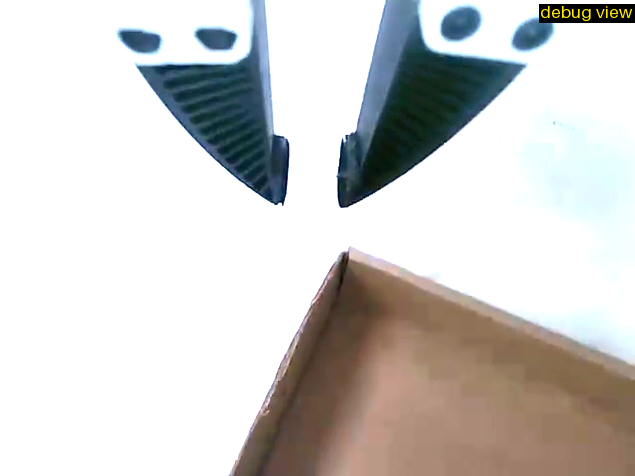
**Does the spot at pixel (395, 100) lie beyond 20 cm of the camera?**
No.

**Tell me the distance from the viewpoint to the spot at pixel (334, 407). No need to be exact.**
Estimated at 19 cm.

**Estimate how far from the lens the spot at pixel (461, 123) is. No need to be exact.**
The depth is 10 cm.

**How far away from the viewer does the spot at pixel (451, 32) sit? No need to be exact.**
It's about 7 cm away.

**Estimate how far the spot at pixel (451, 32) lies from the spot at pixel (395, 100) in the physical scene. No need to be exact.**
About 2 cm apart.

